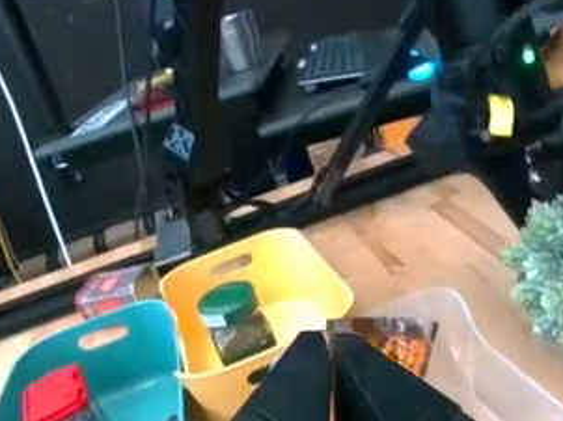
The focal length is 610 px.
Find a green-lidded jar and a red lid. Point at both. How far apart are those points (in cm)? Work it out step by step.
Green-lidded jar: at (228, 304), depth ≈ 43.3 cm
Red lid: at (54, 399), depth ≈ 44.3 cm
Gap in the image plane ≈ 14.7 cm
Depth gap = 44.3 - 43.3 = 1.0 cm
Distance = sqrt(gap in the image plane^2 + depth gap^2) = sqrt(14.7^2 + 1.0^2) = 14.7 cm
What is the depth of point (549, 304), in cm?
35.4
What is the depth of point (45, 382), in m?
0.468
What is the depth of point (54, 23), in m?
2.750
